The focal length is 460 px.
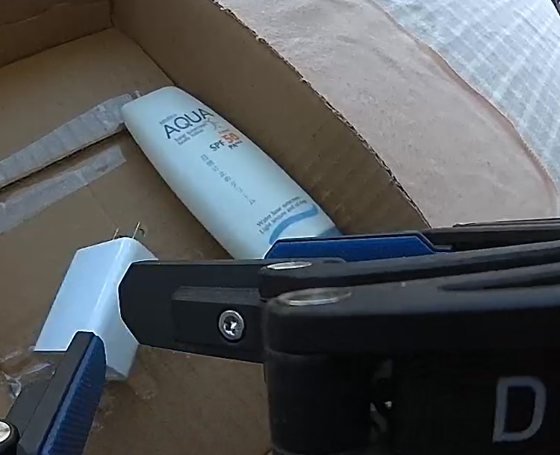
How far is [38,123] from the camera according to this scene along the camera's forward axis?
0.204 meters

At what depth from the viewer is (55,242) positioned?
182 mm

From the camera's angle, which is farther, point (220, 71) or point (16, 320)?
point (220, 71)

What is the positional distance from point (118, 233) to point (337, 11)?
284 millimetres

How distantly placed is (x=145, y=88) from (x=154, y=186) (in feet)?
0.211

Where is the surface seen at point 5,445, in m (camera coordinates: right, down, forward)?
(-0.047, 0.040, 0.064)

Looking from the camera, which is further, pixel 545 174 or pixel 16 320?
pixel 545 174

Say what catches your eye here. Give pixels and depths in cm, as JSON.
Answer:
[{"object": "white plug charger", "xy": [89, 303], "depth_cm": 14.9}]

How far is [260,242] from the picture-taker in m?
0.188

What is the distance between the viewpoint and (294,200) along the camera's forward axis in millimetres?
200

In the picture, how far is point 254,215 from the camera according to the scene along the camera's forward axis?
19.1 cm

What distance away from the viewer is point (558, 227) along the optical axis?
0.326 ft

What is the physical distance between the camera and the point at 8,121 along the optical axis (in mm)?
198

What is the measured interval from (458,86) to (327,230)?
0.895 ft

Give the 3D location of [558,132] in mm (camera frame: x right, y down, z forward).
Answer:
(330, -107, 459)

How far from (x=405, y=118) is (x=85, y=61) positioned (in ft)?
0.737

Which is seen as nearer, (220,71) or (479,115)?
(220,71)

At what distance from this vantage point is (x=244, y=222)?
19.1 cm
